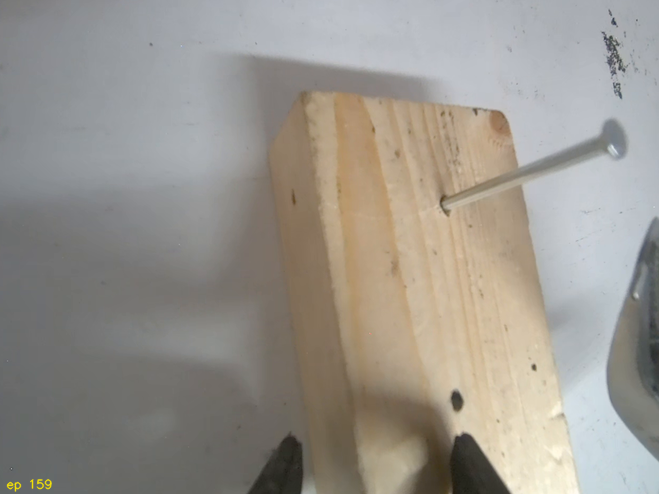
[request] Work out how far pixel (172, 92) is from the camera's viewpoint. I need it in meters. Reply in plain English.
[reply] 0.118 m from the camera.
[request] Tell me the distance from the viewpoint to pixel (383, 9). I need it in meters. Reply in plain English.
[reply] The camera is 0.158 m from pixel (383, 9).
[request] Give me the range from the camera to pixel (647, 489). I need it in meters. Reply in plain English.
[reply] About 0.186 m.
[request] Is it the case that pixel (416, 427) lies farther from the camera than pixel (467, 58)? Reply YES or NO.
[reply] NO
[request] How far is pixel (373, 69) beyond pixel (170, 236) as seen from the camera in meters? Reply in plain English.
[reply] 0.039 m behind.
